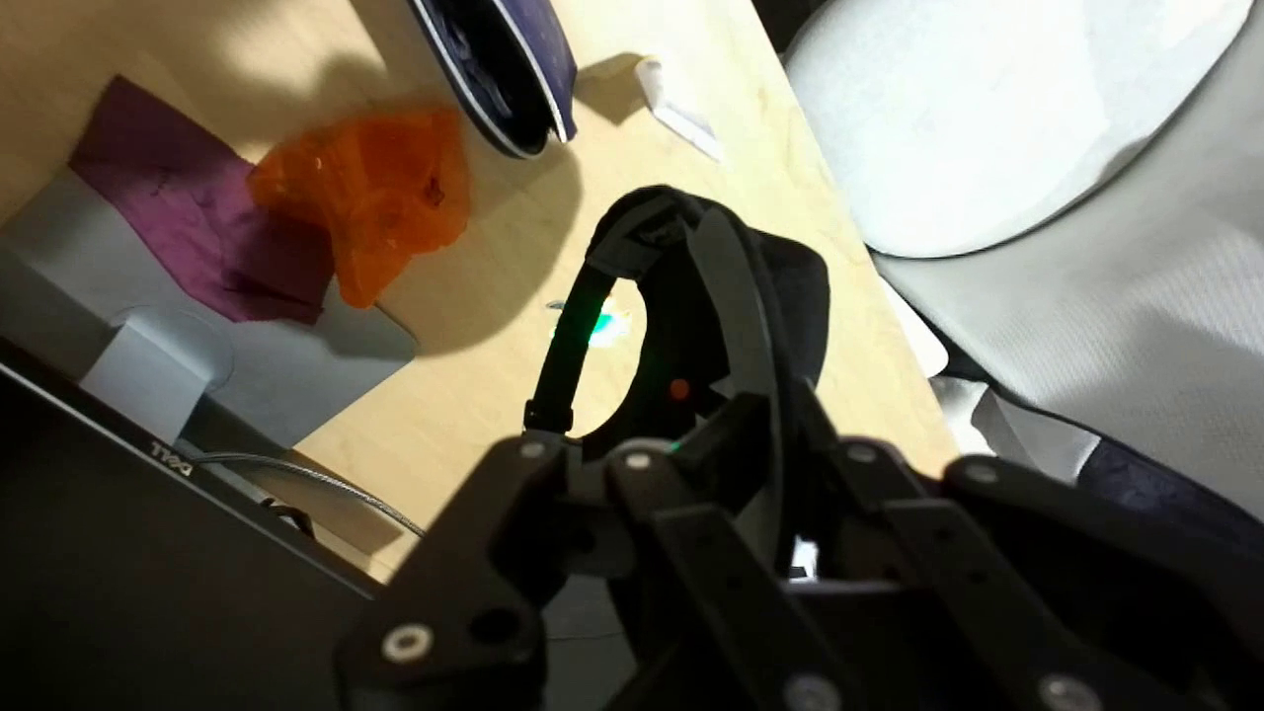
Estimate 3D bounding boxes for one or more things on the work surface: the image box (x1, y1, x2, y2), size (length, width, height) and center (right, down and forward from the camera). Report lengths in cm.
- crumpled white paper: [635, 56, 724, 162], [6.5, 1.6, 12.4], [3.1, -15.5, 43.9] cm
- orange plastic bag: [248, 109, 470, 308], [14.1, 9.5, 5.4], [-17.3, -10.1, 48.3] cm

